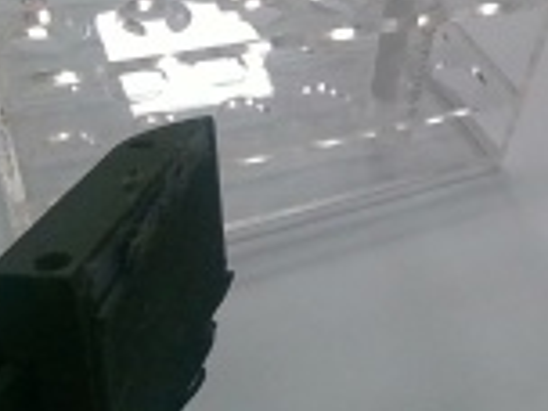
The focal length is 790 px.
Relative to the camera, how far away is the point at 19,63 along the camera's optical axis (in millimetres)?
179

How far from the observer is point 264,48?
197 millimetres

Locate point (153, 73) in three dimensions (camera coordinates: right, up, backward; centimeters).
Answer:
(-2.8, 3.1, -19.2)

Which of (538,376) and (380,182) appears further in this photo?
(380,182)

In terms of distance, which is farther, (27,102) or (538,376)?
(538,376)

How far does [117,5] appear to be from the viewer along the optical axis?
7.68 inches

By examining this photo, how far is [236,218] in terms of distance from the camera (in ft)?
0.793

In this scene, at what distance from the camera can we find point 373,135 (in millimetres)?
238

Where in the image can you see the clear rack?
(250, 63)

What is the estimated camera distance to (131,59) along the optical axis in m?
0.184

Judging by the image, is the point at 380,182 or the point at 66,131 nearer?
the point at 66,131

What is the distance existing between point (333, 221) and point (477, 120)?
0.222 feet

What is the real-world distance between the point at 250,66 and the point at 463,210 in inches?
3.51

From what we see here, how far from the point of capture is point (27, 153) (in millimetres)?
191

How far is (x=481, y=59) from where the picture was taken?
9.32 inches

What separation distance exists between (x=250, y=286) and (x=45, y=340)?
0.521 feet

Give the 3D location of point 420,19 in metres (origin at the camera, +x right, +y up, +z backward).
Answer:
(0.040, 0.050, -0.207)

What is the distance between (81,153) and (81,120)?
1.2cm
